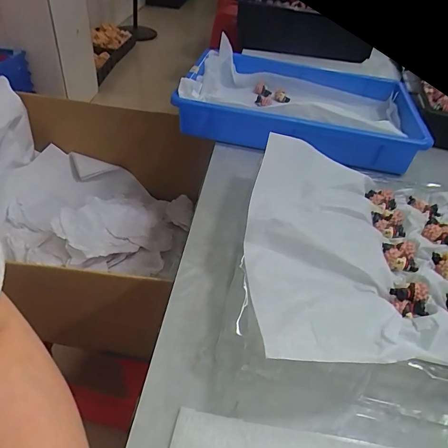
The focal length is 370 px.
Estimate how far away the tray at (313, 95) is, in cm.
61.0
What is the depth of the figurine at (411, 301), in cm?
32.3
